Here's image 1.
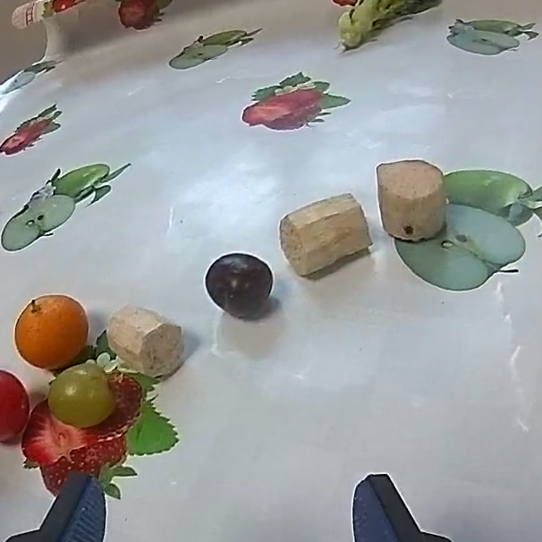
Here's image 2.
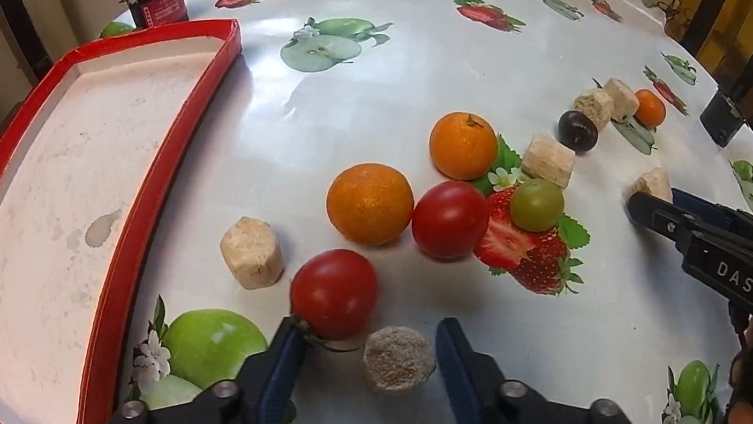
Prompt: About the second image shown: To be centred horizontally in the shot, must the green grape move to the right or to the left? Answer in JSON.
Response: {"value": "left"}

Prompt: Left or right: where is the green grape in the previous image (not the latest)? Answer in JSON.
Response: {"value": "left"}

